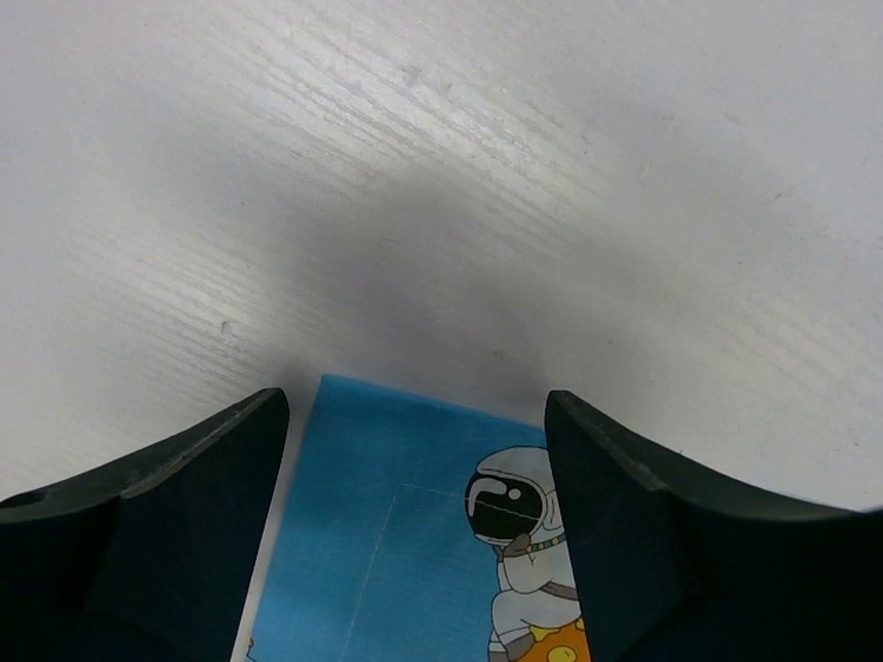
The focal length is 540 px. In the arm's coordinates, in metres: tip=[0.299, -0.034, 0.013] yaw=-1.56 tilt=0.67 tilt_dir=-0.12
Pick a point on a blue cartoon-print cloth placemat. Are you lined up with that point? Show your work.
Blue cartoon-print cloth placemat: pixel (384, 575)
Spot straight below the gripper: (416, 401)
Gap right in the picture ≈ -0.011 m
Gap up in the picture ≈ -0.053 m
Picture right, in the arm's axes = (cos(yaw), sin(yaw)) = (cos(-1.56), sin(-1.56)) = (0.011, -1.000)
Picture up, in the arm's axes = (-sin(yaw), cos(yaw)) = (1.000, 0.011)
Move = gap right · picture right + gap up · picture up = -0.011 · (0.011, -1.000) + (-0.053) · (1.000, 0.011) = (-0.053, 0.010) m
Target = tip + move = (0.299, -0.034) + (-0.053, 0.010) = (0.246, -0.024) m
Length of the move = √((-0.053)² + 0.010²) = 0.054 m
Lined up (within 0.02 m)? 0.054 ≥ 0.02, so no
